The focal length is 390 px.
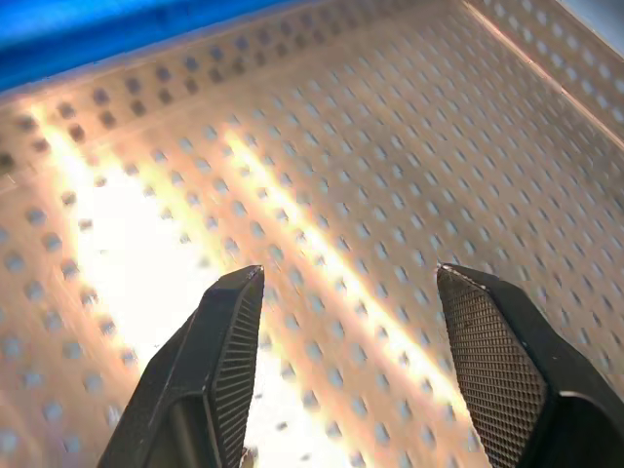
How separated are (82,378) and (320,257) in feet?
0.386

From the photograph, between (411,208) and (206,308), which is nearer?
(206,308)

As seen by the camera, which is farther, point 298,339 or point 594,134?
point 594,134

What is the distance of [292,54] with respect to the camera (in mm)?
255

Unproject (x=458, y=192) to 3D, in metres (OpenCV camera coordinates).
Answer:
(0.099, -0.024, 0.246)

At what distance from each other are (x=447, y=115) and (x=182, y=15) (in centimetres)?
18.4

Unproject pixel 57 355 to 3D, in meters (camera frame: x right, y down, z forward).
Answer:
(-0.099, 0.050, 0.153)

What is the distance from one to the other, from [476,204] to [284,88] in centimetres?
14.3

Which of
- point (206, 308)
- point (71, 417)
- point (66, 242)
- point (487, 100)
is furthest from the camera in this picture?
point (487, 100)

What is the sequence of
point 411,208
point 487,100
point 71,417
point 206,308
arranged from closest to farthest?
point 206,308, point 71,417, point 411,208, point 487,100

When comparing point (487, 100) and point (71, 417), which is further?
point (487, 100)

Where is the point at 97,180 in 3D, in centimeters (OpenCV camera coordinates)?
(-10.2, -2.5, 19.0)

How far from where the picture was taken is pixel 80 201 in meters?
0.184

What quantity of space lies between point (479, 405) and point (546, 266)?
19.7 centimetres

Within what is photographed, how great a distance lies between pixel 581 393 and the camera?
0.057m

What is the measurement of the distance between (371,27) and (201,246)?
215 mm

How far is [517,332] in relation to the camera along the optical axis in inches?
2.65

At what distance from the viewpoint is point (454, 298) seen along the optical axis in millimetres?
92

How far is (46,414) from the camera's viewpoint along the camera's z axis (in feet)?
0.470

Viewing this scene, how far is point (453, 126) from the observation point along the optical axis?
270 millimetres

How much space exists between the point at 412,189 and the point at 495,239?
0.197 feet

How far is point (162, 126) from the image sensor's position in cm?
20.9

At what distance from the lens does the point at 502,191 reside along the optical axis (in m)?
0.255
